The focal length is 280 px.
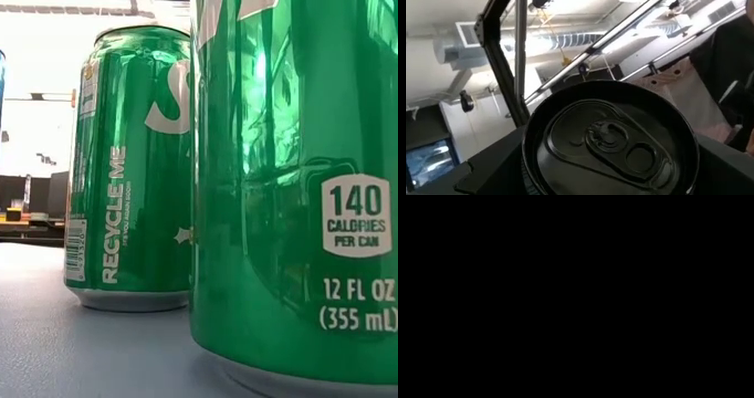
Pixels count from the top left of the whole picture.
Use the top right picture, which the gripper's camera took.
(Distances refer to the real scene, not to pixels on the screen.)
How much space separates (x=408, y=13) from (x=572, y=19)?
1.652 metres

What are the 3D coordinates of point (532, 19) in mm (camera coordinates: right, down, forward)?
(-465, -767, 2688)

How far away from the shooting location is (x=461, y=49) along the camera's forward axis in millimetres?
2188

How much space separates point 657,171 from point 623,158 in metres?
0.011

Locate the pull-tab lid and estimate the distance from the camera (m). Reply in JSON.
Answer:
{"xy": [610, 150], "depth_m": 0.089}

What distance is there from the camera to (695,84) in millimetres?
1623

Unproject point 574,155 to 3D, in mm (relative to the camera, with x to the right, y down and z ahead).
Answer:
(-2, 18, 89)

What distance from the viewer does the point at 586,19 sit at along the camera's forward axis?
3.215 meters

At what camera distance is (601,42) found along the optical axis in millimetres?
2733

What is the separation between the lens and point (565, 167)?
0.086 metres

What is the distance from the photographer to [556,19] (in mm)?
2911

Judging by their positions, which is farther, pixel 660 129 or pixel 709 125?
pixel 709 125

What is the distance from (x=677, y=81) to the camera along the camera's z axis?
1.692m

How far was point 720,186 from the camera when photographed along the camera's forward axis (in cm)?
7.7

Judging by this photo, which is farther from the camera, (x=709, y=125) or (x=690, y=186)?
(x=709, y=125)

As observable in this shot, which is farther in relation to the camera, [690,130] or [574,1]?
[574,1]

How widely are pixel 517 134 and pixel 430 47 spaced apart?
2561 millimetres
